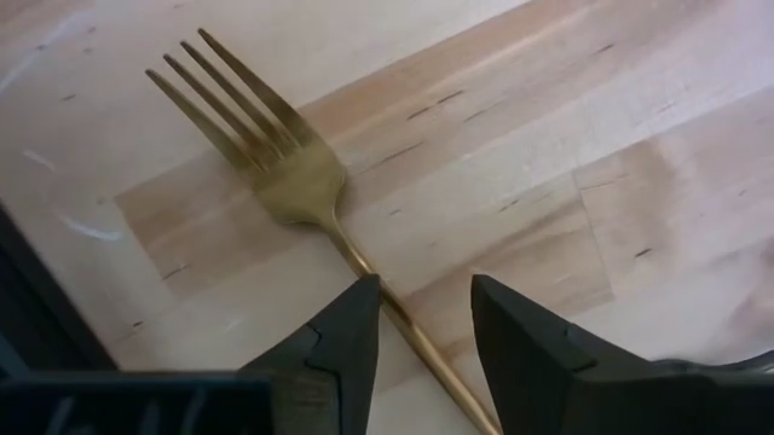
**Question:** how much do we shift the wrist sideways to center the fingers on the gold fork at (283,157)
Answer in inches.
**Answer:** 1.5 inches left

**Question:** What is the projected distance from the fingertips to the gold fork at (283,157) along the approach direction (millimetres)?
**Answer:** 8 millimetres

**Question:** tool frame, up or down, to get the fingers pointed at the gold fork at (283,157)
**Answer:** up

